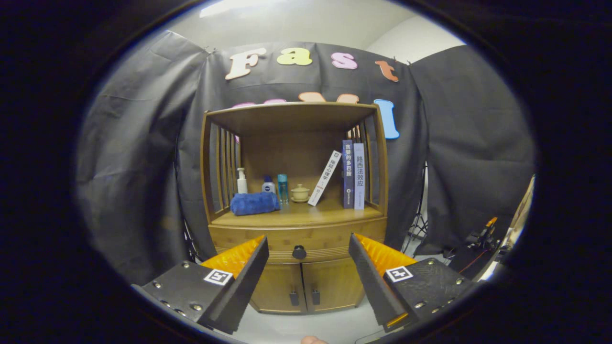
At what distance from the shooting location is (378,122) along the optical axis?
0.461 meters

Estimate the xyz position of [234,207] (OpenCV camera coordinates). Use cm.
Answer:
(-26.1, 11.6, 49.1)

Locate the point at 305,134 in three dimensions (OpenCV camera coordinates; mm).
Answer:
(-23, -263, 781)

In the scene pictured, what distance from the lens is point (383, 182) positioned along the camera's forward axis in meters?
0.462

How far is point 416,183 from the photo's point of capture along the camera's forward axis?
40.43 inches

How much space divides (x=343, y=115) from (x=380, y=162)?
0.251 meters

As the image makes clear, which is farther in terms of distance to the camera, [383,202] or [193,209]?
[193,209]

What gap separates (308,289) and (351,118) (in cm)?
78.6

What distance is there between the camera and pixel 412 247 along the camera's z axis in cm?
138.8

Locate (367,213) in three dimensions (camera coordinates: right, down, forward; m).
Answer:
(0.195, 0.136, 0.495)

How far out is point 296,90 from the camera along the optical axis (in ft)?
2.617

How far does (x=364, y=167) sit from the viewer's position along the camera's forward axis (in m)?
0.527

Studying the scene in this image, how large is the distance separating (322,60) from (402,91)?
70.4cm

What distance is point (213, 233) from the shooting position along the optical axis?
15.67 inches

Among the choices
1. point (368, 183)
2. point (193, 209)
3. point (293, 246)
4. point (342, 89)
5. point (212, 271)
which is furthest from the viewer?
point (342, 89)

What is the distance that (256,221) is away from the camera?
0.453m

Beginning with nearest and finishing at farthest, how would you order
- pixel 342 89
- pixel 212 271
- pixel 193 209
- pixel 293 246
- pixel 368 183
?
pixel 212 271, pixel 293 246, pixel 368 183, pixel 193 209, pixel 342 89

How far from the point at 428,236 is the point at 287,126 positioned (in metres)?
1.643

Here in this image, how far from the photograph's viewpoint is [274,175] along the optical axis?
2.541 feet

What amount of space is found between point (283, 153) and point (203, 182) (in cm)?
44.8

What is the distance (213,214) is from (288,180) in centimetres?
42.5

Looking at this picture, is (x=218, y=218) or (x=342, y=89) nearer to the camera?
(x=218, y=218)

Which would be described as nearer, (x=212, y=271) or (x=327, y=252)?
(x=212, y=271)
